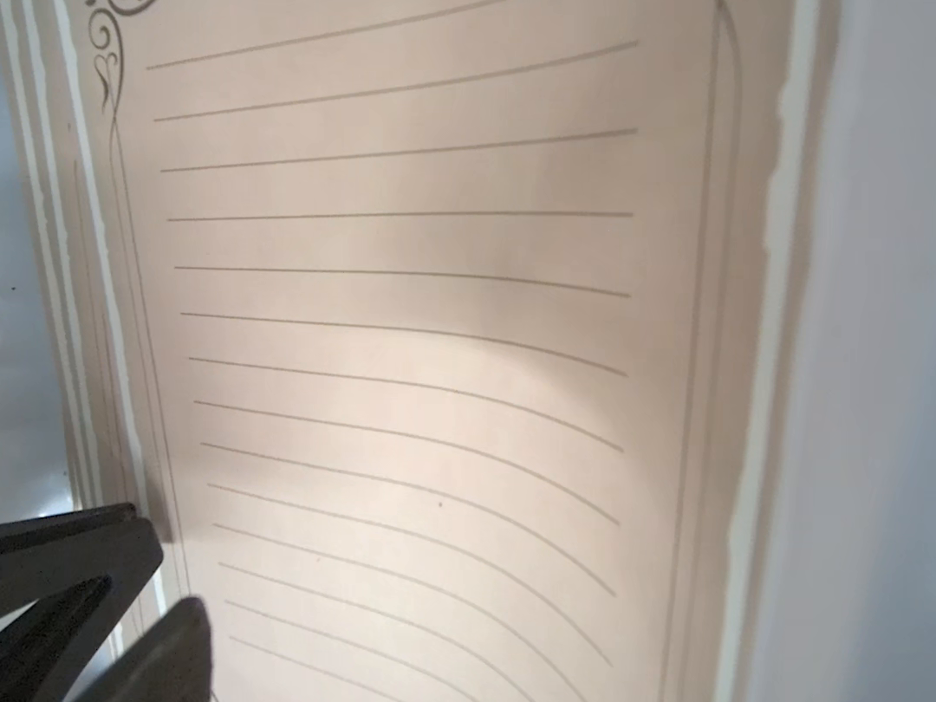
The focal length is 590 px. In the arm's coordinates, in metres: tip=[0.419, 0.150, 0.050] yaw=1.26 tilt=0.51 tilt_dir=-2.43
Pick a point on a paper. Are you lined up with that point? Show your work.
Paper: pixel (425, 53)
Spot straight below the gripper: (532, 515)
Error right in the picture ≈ -0.023 m
Error up in the picture ≈ 0.087 m
Picture right, in the arm's axes = (cos(yaw), sin(yaw)) = (cos(1.26), sin(1.26)) = (0.306, 0.952)
Picture up, in the arm's axes = (-sin(yaw), cos(yaw)) = (-0.952, 0.306)
Move = error right · picture right + error up · picture up = -0.023 · (0.306, 0.952) + 0.087 · (-0.952, 0.306) = (-0.090, 0.005) m
Target = tip + move = (0.419, 0.150) + (-0.090, 0.005) = (0.329, 0.155) m
Distance to move = √((-0.090)² + 0.005²) = 0.090 m
Lined up (within 0.02 m)? 0.090 ≥ 0.02, so no
